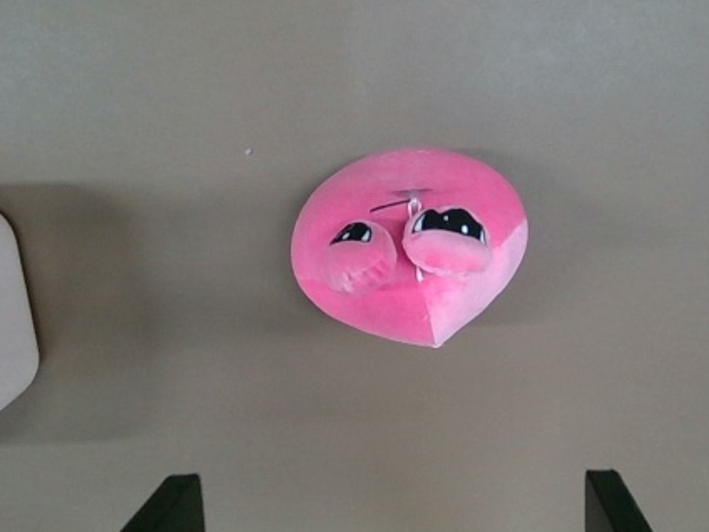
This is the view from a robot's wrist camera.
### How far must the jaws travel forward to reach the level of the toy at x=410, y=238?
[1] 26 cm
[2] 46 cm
1

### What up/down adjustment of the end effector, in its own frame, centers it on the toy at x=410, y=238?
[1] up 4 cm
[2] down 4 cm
1

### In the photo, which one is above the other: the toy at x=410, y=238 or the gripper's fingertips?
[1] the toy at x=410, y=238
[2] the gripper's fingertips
1

